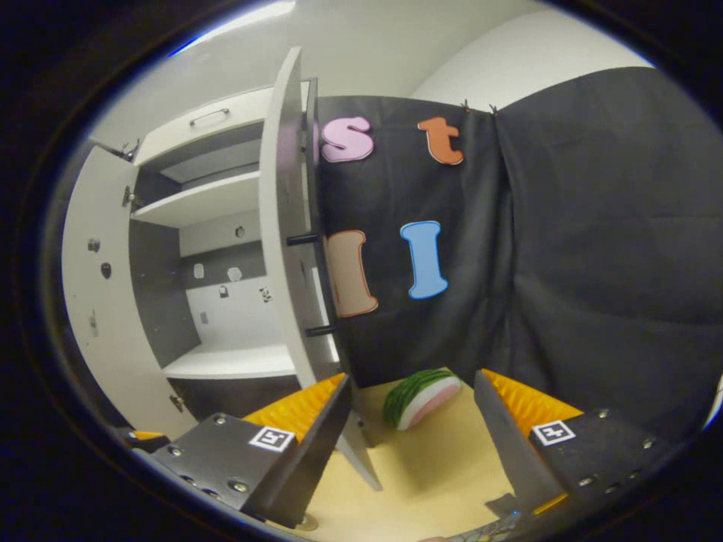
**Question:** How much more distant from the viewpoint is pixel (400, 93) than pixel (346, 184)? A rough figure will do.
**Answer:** 88 cm.

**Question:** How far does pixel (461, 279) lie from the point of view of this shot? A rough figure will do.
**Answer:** 88 cm.

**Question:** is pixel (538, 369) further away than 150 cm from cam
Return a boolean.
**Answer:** False

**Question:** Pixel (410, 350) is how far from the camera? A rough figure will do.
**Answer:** 88 cm.

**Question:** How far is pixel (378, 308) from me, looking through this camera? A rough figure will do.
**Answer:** 84 cm.

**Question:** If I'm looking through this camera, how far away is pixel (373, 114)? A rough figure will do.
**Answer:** 76 cm.

